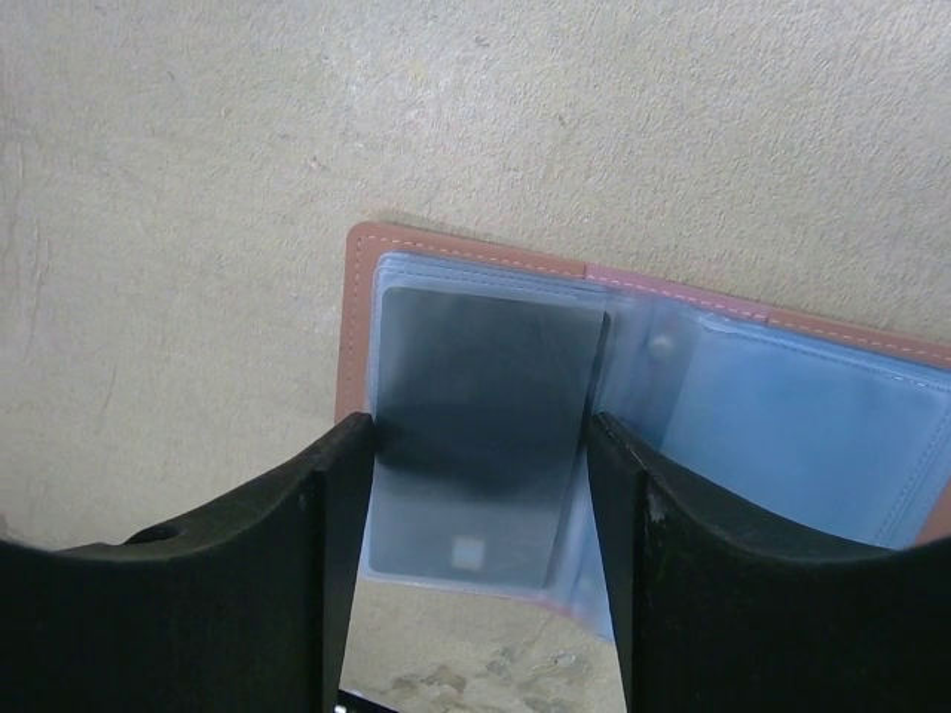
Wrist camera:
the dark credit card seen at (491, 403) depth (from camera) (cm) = 14.9
